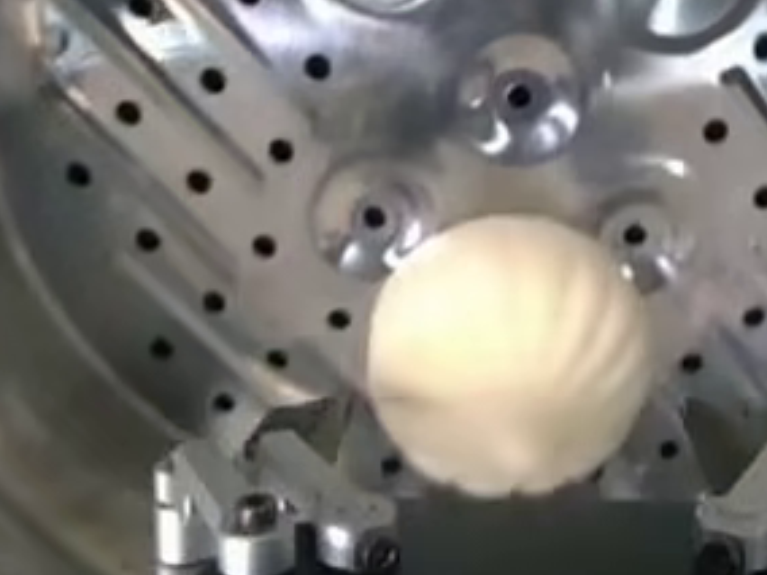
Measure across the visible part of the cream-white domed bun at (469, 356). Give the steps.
Physical size ≈ 7.2 cm
Edge pixels: (368, 356), (646, 356)
Size in pixels = 646 − 368 = 278 px
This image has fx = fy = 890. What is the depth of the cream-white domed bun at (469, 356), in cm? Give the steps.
Distance from the camera = focal length × physical size / size in pixels = 890 × 7.2 / 278 = 23.1 cm
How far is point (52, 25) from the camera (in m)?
0.218
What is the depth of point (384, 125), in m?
0.232
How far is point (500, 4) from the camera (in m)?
0.222
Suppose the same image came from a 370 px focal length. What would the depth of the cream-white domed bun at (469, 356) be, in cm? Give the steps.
Distance from the camera = focal length × physical size / size in pixels = 370 × 7.2 / 278 = 9.6 cm
